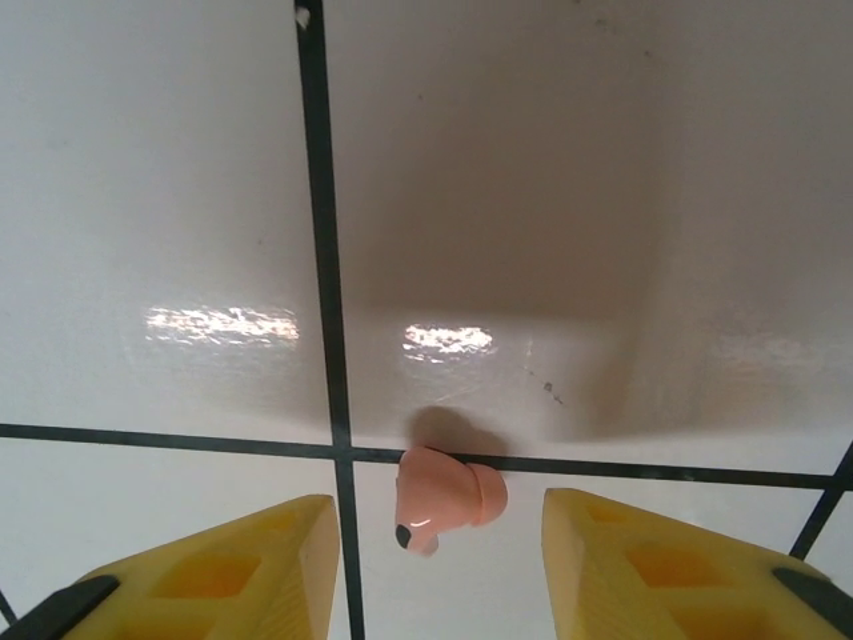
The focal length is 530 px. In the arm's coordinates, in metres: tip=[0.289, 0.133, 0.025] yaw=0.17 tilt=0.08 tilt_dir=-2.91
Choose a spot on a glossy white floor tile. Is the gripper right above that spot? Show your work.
Glossy white floor tile: at (533, 200)
Going straight down, the gripper lands at: (439, 500)
Error right in the image ~ 0.014 m
Error up in the image ~ 0.053 m
Image right, in the arm's axes = (cos(yaw), sin(yaw)) = (cos(0.17), sin(0.17)) = (0.986, 0.169)
Image up, in the arm's axes = (-sin(yaw), cos(yaw)) = (-0.169, 0.986)
Move = error right * image right + error up * image up = 0.014 * (0.986, 0.169) + 0.053 * (-0.169, 0.986) = (0.005, 0.055) m
Goal = tip + move = (0.289, 0.133) + (0.005, 0.055) = (0.294, 0.188) m
Distance to move = sqrt(0.005**2 + 0.055**2) = 0.055 m
Lined up (within 0.02 m)? 0.055 >= 0.02, so no
